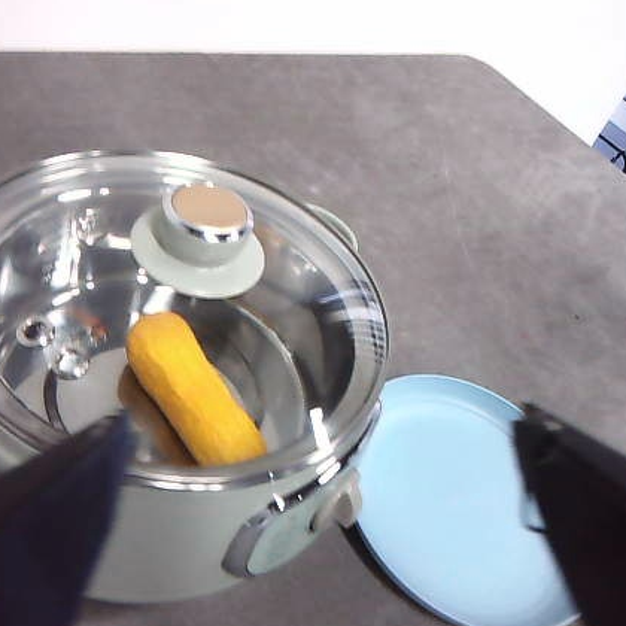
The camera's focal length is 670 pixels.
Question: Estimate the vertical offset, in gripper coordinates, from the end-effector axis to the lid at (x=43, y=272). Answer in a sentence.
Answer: The TCP, moving up or down in gripper coordinates to center on the lid at (x=43, y=272), needs to go 5.4 centimeters down.

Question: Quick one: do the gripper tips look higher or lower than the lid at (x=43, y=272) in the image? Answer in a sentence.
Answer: The gripper tips are lower in the image.

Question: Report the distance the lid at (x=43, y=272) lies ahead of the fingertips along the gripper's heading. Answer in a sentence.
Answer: The forward offset of the lid at (x=43, y=272) from the gripper's fingertips along the gripper's pointing direction is 25.4 centimeters.

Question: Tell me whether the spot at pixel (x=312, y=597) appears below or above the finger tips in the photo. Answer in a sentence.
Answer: In the photo, the spot at pixel (x=312, y=597) is below the finger tips.

